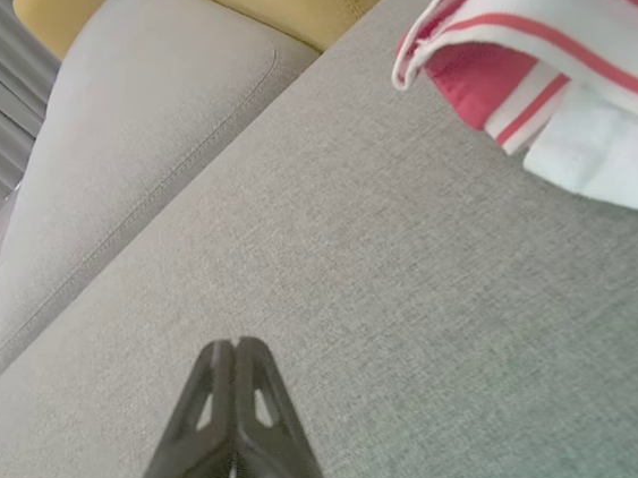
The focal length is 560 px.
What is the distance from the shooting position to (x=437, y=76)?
0.678ft

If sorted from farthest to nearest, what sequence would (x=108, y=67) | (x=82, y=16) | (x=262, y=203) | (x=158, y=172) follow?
1. (x=82, y=16)
2. (x=108, y=67)
3. (x=158, y=172)
4. (x=262, y=203)

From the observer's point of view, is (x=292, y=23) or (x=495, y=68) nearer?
(x=495, y=68)

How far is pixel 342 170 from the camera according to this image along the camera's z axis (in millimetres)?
260

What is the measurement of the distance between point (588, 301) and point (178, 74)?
2.113 ft

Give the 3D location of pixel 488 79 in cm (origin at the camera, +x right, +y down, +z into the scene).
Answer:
(5.2, -4.9, 19.3)

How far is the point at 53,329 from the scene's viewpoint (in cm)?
39.9

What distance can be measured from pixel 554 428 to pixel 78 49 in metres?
2.06

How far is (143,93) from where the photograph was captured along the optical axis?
2.494 ft

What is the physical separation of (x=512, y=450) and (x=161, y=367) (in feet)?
0.52

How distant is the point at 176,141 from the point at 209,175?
23.5cm

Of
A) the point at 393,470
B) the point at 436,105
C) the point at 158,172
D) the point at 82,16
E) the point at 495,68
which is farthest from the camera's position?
the point at 82,16

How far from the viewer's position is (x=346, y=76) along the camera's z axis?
335 mm

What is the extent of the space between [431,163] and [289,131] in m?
0.13

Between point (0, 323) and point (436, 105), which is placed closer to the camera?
point (436, 105)

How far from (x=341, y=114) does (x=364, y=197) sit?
80 millimetres

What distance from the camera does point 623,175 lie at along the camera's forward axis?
0.520 feet

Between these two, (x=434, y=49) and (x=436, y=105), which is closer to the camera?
(x=434, y=49)

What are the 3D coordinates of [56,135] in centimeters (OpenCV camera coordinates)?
(-49.8, -20.0, 103.1)

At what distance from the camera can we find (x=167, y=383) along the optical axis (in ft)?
0.77

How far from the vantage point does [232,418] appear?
0.08m

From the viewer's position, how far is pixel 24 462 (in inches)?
10.65

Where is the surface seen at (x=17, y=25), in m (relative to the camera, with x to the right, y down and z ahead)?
(-1.767, -1.267, 3.216)
